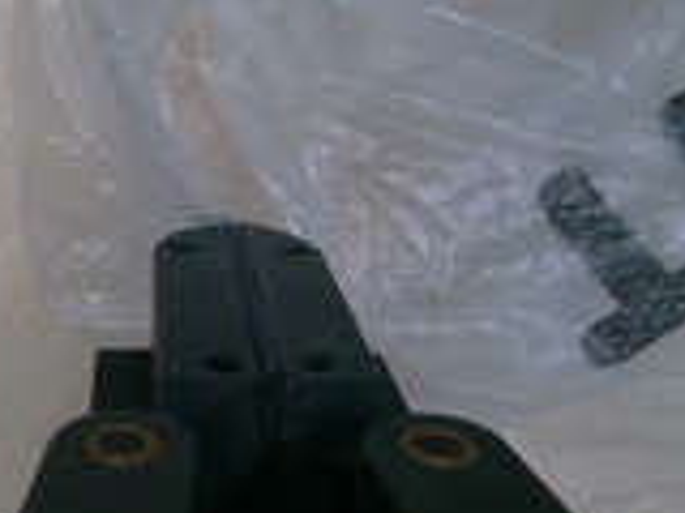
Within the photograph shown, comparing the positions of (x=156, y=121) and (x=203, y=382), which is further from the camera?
(x=156, y=121)

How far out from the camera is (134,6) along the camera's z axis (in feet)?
0.435

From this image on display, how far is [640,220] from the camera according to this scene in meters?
0.142

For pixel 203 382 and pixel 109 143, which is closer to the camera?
pixel 203 382

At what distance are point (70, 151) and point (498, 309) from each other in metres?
0.066

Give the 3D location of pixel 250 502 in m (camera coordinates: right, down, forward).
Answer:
(-0.009, 0.023, 0.084)

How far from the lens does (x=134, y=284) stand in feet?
0.426

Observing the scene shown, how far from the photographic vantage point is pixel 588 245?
0.464 feet

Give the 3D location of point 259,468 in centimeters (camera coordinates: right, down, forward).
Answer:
(-0.8, 2.0, 8.5)

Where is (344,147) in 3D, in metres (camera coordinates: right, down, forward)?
(0.000, -0.016, 0.139)

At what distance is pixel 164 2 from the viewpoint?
0.134 m

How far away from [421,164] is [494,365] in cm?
3.1

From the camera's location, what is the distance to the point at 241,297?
100mm

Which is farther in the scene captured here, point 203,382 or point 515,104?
point 515,104

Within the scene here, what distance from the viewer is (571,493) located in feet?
0.452

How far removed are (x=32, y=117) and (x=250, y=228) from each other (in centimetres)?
4.1

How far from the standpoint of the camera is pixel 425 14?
0.141 m

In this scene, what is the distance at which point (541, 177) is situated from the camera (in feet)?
0.467

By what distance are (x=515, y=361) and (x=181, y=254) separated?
0.054 metres

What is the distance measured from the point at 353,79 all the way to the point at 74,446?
82mm
